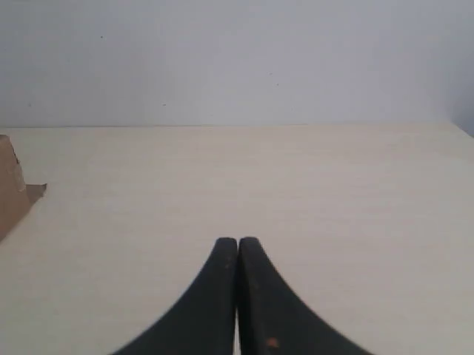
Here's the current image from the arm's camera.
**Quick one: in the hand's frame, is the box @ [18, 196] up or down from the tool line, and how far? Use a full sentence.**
The gripper's vertical error to the box @ [18, 196], expressed in its own frame, is 12.2 cm down.

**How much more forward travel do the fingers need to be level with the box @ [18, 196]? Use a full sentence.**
Ignoring sideways offset, the box is ahead of the fingertips along the approach axis by 30.7 cm.

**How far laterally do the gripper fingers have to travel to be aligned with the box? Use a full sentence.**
The horizontal offset in the image from the tool tip to the box is 26.0 cm left.

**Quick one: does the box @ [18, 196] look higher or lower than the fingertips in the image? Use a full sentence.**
In the image, the box @ [18, 196] appears higher than the fingertips.

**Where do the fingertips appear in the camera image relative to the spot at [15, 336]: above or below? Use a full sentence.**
The fingertips appear above the spot at [15, 336] in the camera image.

